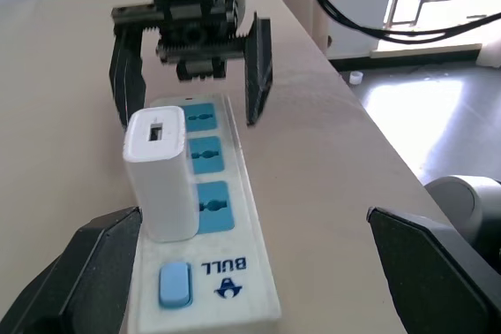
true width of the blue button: 1.3 centimeters
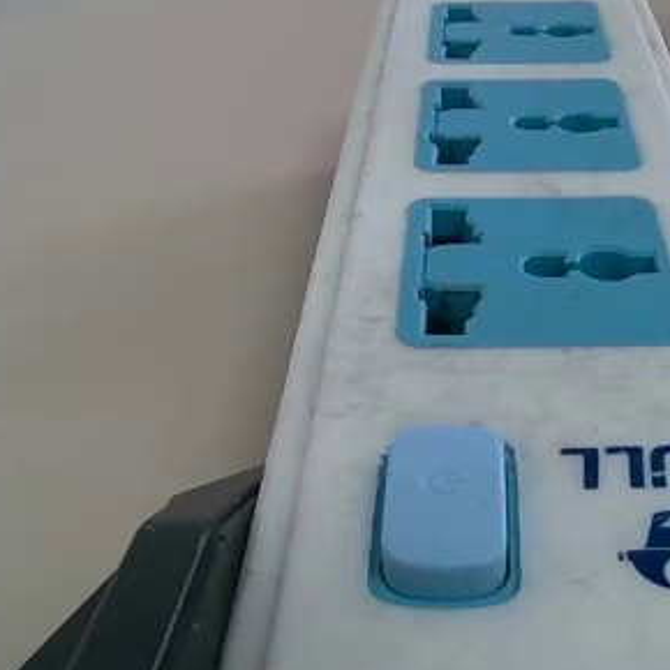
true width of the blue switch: 1.2 centimeters
